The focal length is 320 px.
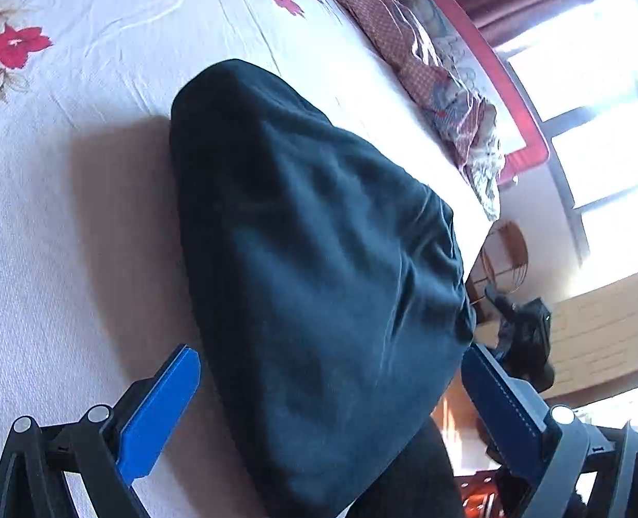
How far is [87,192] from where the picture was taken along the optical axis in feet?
0.428

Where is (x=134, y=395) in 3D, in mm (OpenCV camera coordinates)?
(-50, 37, 70)

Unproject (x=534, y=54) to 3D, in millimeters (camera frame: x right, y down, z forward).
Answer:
(1425, -1382, 1425)

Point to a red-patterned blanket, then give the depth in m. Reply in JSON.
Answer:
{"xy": [407, 32], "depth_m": 0.715}

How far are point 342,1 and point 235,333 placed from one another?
93.9 centimetres

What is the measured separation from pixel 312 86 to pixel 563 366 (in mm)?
1758

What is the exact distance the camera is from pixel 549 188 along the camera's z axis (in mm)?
1687

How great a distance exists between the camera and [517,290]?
204.7 centimetres

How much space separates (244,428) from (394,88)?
0.827 meters

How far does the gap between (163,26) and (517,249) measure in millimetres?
2270

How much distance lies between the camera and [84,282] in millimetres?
120

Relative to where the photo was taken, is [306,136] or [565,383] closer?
[306,136]

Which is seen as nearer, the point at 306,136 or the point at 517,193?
the point at 306,136

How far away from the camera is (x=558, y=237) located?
174.2cm

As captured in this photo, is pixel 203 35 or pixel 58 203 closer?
pixel 58 203

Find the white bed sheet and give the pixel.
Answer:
(45, 224)

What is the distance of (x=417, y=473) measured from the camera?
267mm

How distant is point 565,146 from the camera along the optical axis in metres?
1.548

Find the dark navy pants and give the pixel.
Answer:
(309,286)

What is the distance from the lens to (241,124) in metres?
0.153
